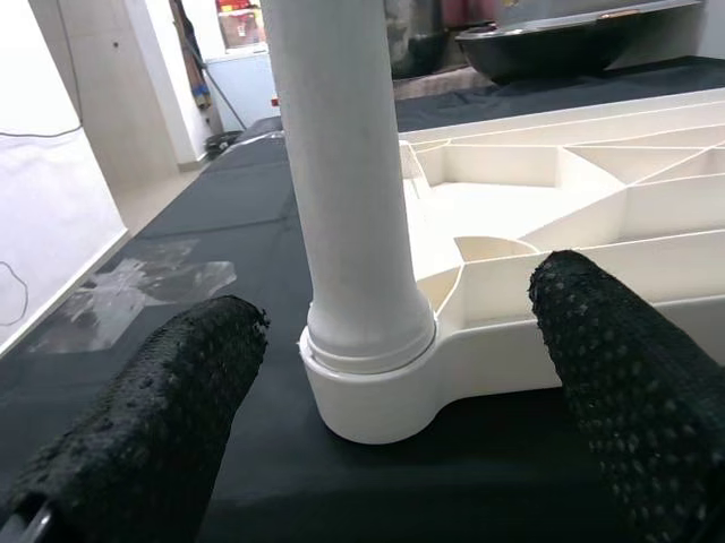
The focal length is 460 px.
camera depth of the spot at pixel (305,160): 13.6 cm.
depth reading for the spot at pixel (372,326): 15.3 cm.
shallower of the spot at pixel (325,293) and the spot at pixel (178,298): The spot at pixel (325,293).
